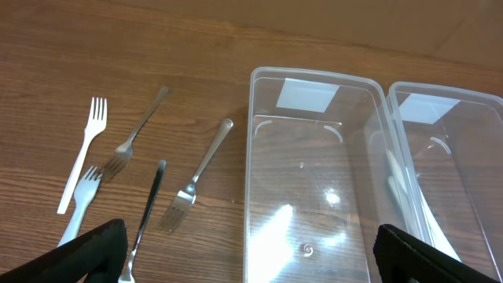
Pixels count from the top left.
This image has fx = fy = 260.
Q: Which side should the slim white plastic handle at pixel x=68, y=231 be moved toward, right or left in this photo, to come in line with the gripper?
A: right
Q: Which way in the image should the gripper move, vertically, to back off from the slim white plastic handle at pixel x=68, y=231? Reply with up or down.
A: up
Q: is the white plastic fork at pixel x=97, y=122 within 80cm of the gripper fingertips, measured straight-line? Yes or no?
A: yes
